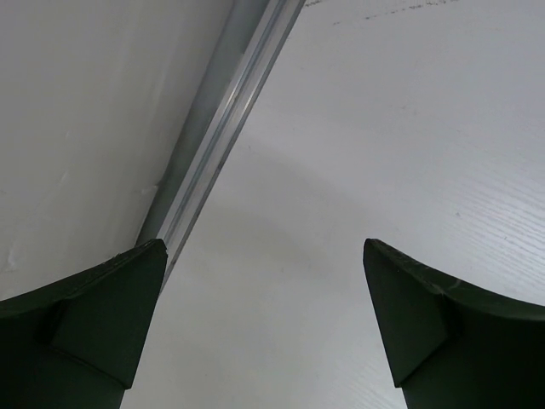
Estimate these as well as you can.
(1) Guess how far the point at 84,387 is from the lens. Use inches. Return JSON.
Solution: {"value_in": 3.5}
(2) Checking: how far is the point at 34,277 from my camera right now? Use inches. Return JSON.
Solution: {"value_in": 12.5}
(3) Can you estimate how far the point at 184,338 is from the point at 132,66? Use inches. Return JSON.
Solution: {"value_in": 10.7}
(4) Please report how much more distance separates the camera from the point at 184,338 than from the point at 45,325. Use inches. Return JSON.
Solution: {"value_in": 10.8}
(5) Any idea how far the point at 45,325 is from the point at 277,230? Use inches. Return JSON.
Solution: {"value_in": 9.6}
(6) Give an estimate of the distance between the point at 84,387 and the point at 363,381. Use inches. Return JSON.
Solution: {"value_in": 10.1}
